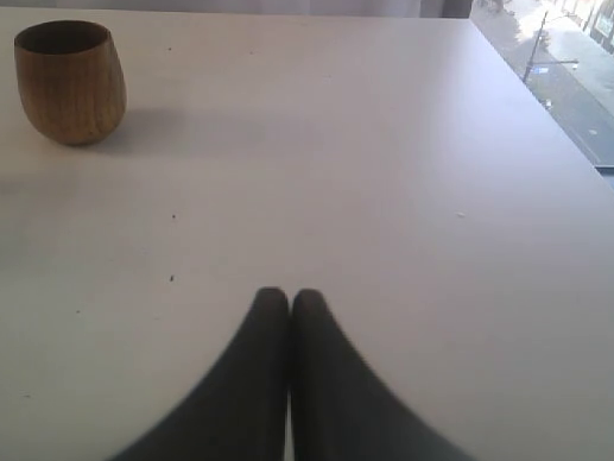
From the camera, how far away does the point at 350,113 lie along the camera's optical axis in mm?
523

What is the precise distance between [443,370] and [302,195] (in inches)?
6.45

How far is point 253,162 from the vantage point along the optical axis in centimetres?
45.2

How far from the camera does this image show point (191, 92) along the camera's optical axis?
21.10 inches

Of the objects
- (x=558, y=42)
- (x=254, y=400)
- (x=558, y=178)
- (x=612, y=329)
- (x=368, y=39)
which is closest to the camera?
(x=254, y=400)

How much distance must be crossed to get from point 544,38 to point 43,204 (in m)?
2.131

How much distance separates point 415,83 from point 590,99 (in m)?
1.809

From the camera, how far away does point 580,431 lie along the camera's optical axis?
292 millimetres

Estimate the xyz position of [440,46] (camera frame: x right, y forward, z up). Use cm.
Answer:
(15.0, 65.7, 20.7)

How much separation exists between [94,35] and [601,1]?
83.66 inches

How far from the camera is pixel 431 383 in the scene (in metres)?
0.306

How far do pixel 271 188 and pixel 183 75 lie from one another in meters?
0.204

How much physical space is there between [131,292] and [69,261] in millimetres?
49

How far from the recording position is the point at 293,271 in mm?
362

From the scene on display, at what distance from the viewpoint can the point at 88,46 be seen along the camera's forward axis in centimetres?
44.3

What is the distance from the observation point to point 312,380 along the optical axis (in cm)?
8.5

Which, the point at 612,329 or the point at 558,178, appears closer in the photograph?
the point at 612,329

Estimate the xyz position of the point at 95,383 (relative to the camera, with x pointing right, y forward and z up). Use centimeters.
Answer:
(-10.4, 29.2, -7.5)

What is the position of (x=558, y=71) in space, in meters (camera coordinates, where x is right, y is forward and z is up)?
(0.920, 2.164, 0.582)

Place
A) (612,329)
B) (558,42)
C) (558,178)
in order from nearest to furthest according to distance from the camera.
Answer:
(612,329)
(558,178)
(558,42)

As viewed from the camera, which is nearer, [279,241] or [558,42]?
[279,241]

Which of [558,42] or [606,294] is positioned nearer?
[606,294]

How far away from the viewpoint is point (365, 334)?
1.074 ft
